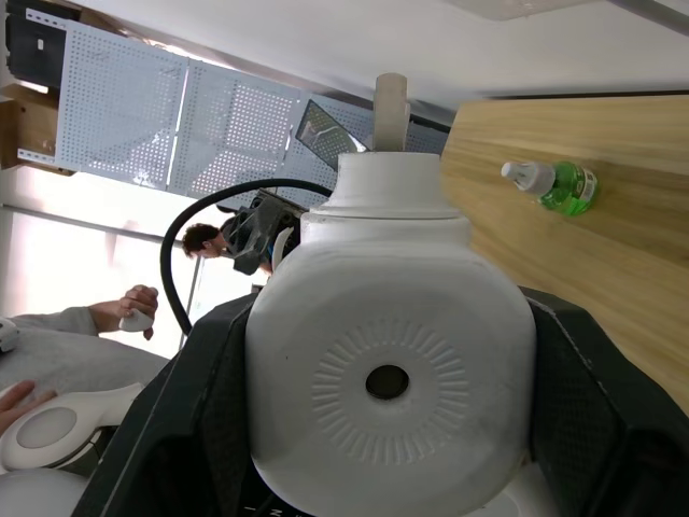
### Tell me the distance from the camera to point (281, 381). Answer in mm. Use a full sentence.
The depth at point (281, 381) is 77 millimetres.

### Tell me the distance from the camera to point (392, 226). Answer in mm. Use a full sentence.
The depth at point (392, 226) is 78 millimetres.

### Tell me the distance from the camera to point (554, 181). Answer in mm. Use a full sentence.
The depth at point (554, 181) is 360 millimetres.

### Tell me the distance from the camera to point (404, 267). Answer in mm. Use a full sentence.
The depth at point (404, 267) is 74 millimetres.

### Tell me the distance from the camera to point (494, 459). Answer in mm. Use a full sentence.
The depth at point (494, 459) is 79 millimetres.

